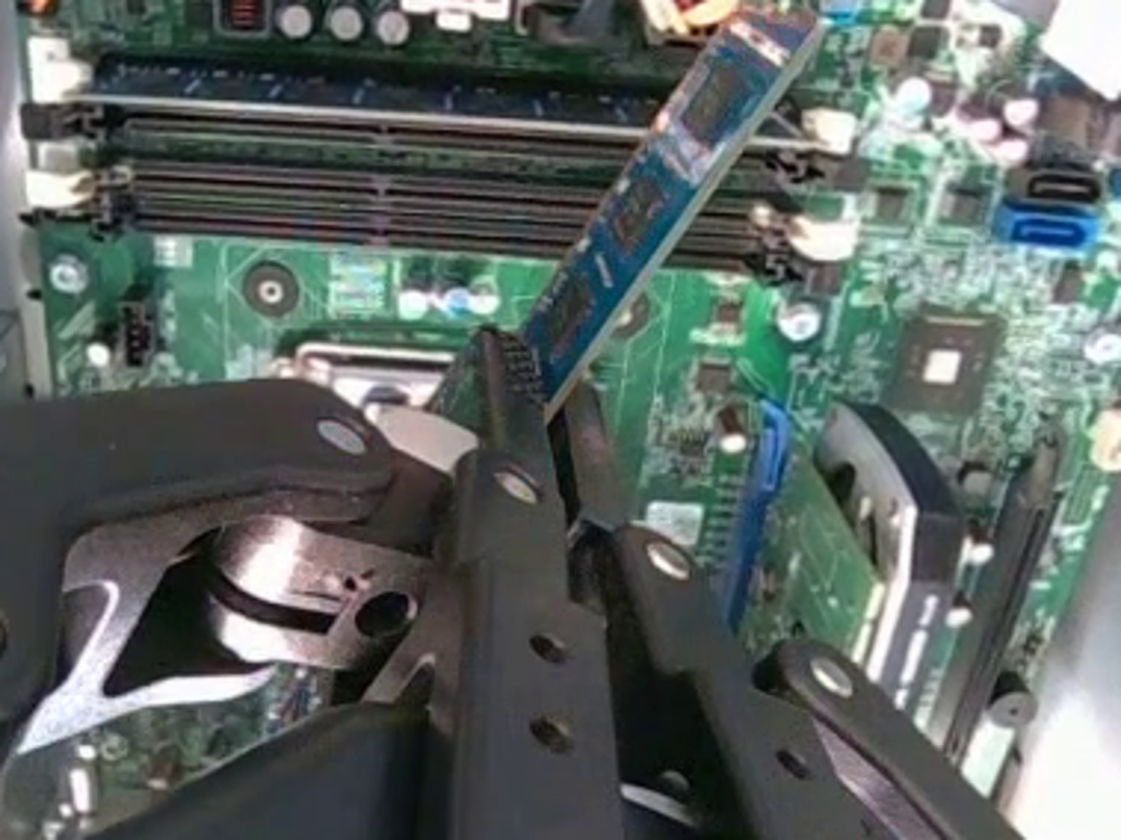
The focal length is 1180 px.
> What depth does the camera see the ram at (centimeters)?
Roughly 15.3 centimeters from the viewpoint.
